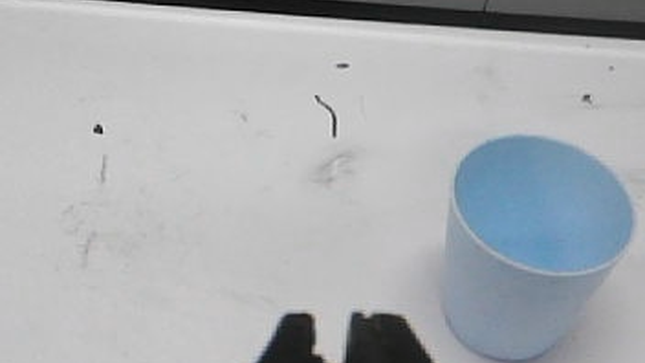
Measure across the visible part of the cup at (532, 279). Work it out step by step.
Real size: about 9.9 cm
Opposite edges: (521, 360), (552, 140)
Size in the image = sqrt((552 - 521)^2 + (360 - 140)^2) = 222 px
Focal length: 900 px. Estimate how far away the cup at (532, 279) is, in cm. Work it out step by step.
Depth = focal length * real size / size in the image = 900 * 9.9 / 222 = 40.1 cm
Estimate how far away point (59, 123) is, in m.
0.48
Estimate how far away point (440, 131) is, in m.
0.51
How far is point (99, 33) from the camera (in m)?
0.54
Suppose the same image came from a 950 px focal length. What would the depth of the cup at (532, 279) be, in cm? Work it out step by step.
Depth = focal length * real size / size in the image = 950 * 9.9 / 222 = 42.4 cm
